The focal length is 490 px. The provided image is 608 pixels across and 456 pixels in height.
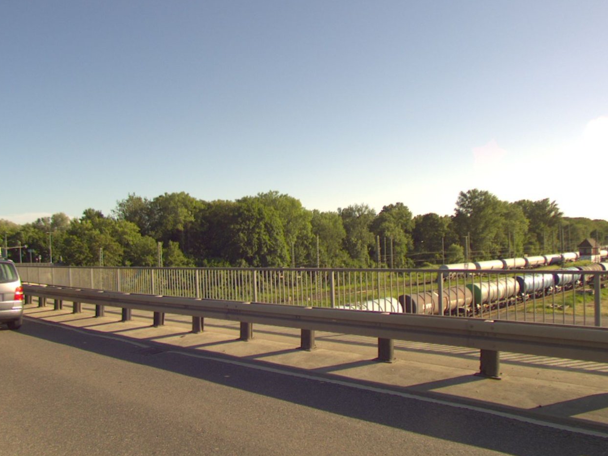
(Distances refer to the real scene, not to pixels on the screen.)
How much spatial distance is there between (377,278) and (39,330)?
23.3ft

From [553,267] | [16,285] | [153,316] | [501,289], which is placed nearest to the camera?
[553,267]

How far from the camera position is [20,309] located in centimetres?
896

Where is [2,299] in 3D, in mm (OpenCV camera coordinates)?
(-5779, 1324, 8829)

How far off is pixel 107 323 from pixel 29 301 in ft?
5.65

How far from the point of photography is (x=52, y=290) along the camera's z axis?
1251cm

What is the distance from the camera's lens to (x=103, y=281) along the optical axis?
56.3 ft

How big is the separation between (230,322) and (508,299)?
5.15 meters

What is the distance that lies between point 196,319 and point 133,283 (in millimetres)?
7800

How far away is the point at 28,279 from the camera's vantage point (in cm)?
952

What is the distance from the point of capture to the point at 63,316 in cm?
1198

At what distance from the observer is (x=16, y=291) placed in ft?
29.3

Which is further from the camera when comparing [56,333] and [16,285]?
[56,333]

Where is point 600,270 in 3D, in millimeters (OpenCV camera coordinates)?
(4275, 612, 7396)

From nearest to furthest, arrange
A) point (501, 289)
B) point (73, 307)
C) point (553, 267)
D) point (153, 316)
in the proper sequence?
point (553, 267)
point (501, 289)
point (153, 316)
point (73, 307)

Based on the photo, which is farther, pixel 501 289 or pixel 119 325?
pixel 119 325

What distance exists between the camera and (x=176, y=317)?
10874 millimetres

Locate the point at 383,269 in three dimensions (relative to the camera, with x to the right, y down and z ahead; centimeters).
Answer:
(151, 79, 950)

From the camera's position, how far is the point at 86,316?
11.7 metres

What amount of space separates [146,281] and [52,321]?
4.18 m

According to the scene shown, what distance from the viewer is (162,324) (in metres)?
9.81

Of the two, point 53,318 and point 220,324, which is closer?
point 220,324

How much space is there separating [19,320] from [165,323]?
9.11 ft
